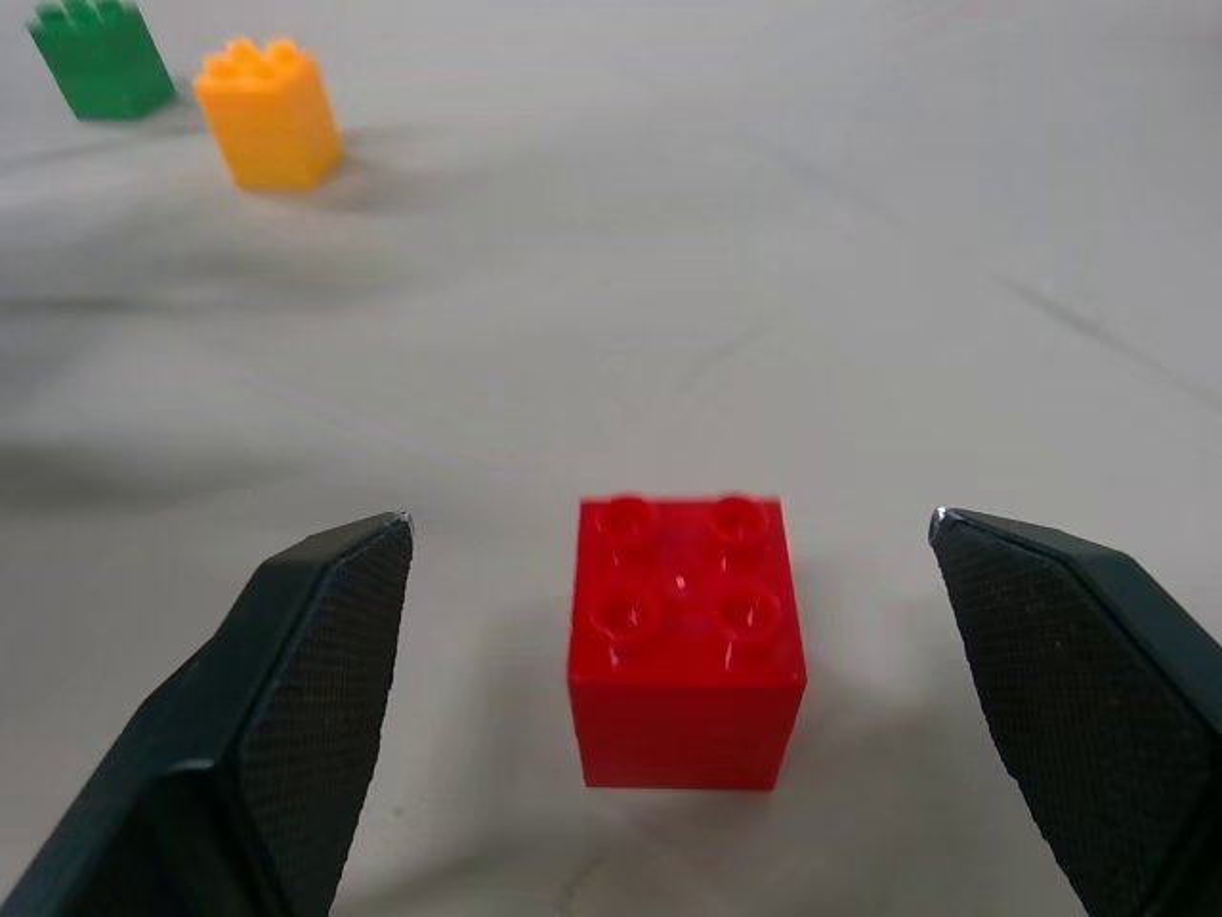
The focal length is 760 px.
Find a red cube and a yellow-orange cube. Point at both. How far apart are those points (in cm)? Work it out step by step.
Red cube: at (686, 637), depth ≈ 9.9 cm
Yellow-orange cube: at (273, 115), depth ≈ 24.5 cm
Offset across the image ≈ 17.9 cm
Depth offset = 24.5 − 9.9 = 14.6 cm
Distance = √(offset across the image² + depth offset²) = √(17.9² + 14.6²) = 23.1 cm
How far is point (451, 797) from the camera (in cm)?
11.8
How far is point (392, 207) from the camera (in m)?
0.26
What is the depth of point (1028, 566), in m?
0.08
